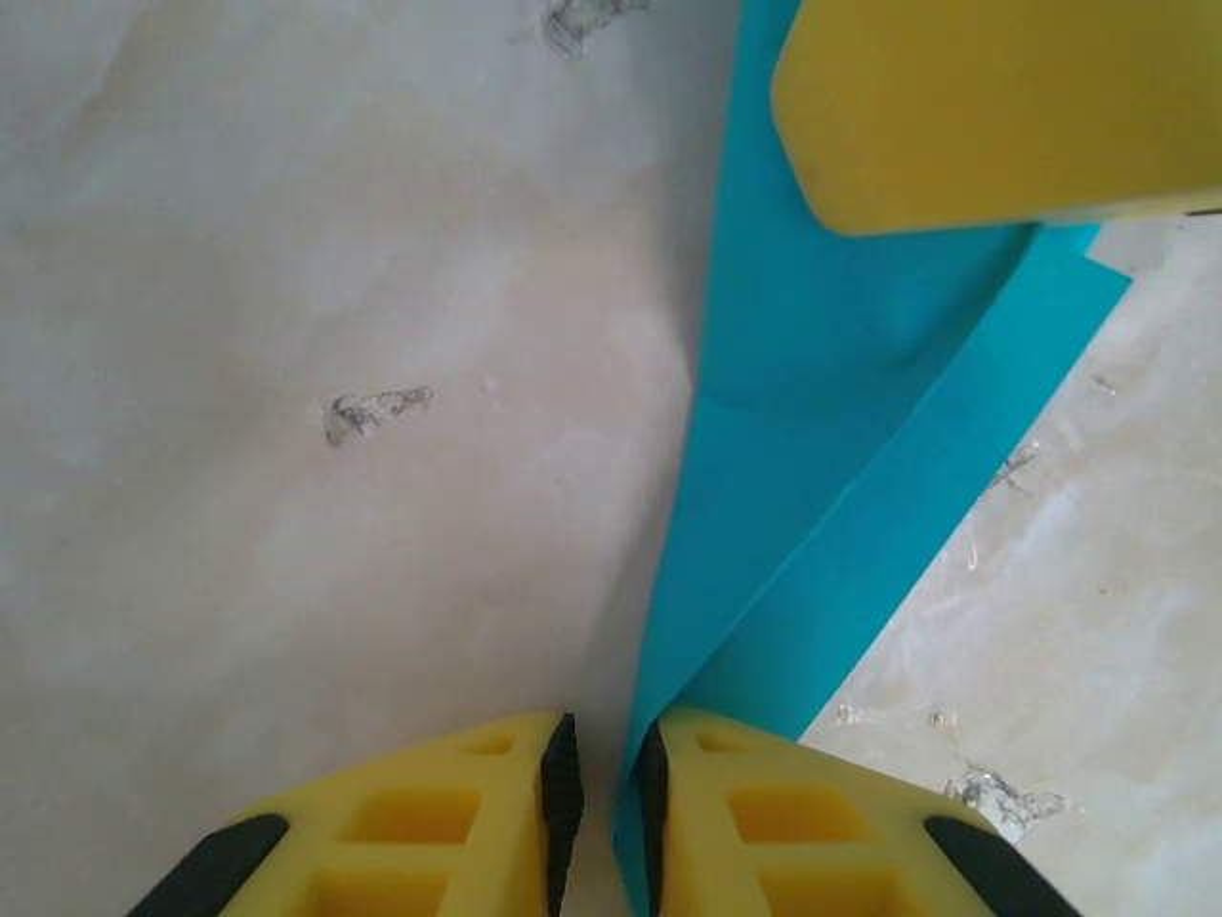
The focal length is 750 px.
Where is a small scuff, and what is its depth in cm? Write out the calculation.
Pixel: (354, 415)
Edge pixels: (325, 428), (426, 386)
Size in the image = √((426 - 325)² + (428 - 386)²) = 109 px
Actual size ≈ 1.3 cm
Distance from the camera = focal length × actual size / size in the image = 750 × 1.3 / 109 = 8.9 cm
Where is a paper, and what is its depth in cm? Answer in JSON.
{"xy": [875, 371], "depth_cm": 8.4}
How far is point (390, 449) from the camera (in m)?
0.089
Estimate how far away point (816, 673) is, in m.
0.095
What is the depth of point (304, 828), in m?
0.062
